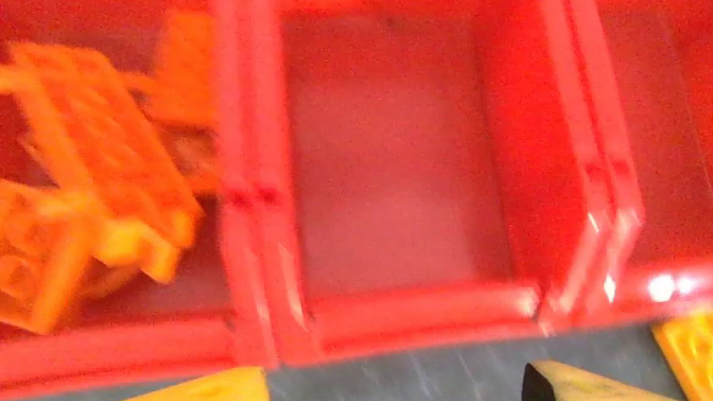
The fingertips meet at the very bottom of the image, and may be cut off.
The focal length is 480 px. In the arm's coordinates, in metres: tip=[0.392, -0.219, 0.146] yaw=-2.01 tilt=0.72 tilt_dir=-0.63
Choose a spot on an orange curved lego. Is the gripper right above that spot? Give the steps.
Orange curved lego: at (47, 232)
Going straight down, the gripper lands at: (353, 360)
Error right in the image ≈ -0.114 m
Error up in the image ≈ 0.047 m
Image right, in the arm's axes = (cos(yaw), sin(yaw)) = (cos(-2.01), sin(-2.01)) = (-0.425, -0.905)
Image up, in the arm's axes = (-sin(yaw), cos(yaw)) = (0.905, -0.425)
Move = error right * image right + error up * image up = -0.114 * (-0.425, -0.905) + 0.047 * (0.905, -0.425) = (0.091, 0.083) m
New position = tip + move = (0.392, -0.219) + (0.091, 0.083) = (0.483, -0.136) m
Length of the move = sqrt(0.091^2 + 0.083^2) = 0.123 m
Lined up (within 0.02 m)? 0.123 >= 0.02, so no
